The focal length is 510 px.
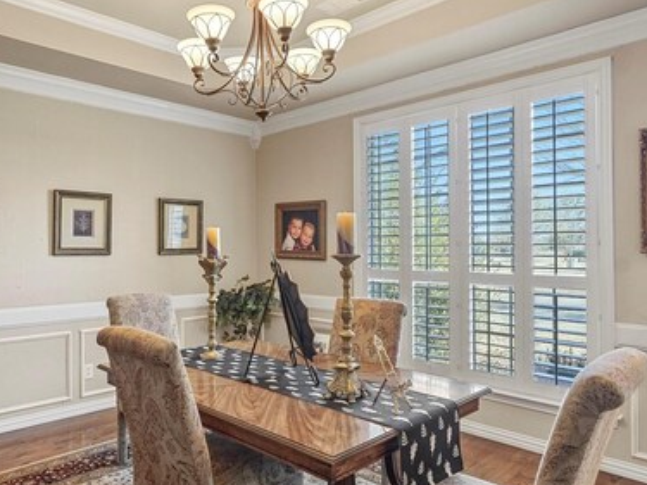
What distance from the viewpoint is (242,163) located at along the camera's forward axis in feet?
17.1

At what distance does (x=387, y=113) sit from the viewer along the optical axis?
4.25m

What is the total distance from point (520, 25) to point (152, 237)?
10.5ft

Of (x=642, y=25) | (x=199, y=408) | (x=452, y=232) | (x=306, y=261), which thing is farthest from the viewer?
(x=306, y=261)

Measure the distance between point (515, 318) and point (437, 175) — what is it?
117 cm

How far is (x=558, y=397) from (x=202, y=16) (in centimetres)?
306

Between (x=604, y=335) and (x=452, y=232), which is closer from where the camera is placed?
(x=604, y=335)

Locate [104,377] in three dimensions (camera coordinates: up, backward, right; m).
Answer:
(-1.13, -4.04, -1.84)

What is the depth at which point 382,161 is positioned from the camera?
4313mm

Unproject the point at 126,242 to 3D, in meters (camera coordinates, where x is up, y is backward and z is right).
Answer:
(0.00, -4.20, -1.71)

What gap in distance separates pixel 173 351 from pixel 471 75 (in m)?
3.08

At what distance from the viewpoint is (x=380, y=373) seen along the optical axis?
8.09ft

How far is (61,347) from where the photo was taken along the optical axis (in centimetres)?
375

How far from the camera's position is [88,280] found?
394 centimetres

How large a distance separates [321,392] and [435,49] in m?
2.44

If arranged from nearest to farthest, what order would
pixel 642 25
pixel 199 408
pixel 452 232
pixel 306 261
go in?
1. pixel 199 408
2. pixel 642 25
3. pixel 452 232
4. pixel 306 261

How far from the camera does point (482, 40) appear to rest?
337cm

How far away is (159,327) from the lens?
3.09 meters

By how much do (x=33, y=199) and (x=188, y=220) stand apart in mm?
1409

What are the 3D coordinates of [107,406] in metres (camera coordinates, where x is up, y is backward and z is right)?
(-1.37, -4.03, -1.80)

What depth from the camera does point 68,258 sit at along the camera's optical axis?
150 inches

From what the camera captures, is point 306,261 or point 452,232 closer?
point 452,232

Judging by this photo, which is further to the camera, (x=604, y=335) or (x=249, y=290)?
(x=249, y=290)
